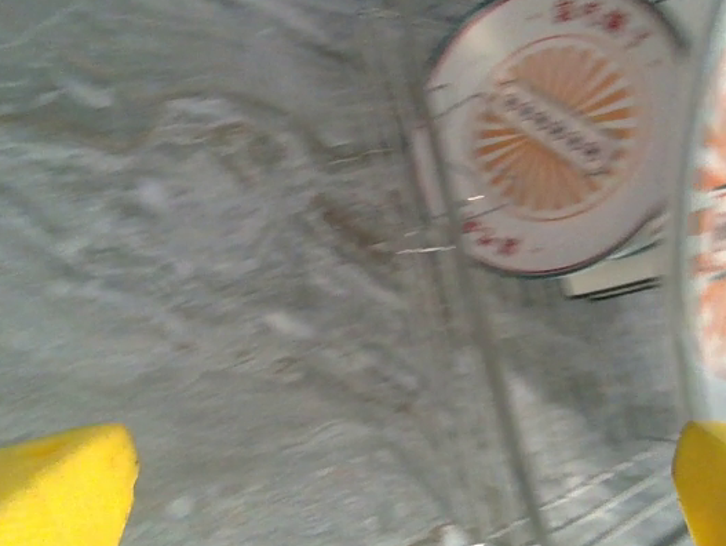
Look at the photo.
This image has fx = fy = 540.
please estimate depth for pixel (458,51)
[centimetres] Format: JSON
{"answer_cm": 38.3}
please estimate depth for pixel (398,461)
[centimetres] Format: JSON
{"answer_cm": 35.5}
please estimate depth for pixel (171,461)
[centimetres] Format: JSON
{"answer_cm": 28.8}
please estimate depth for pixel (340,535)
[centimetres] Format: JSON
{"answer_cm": 32.2}
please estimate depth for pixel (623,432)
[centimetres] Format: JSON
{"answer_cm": 47.8}
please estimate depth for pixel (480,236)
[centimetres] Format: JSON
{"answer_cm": 39.5}
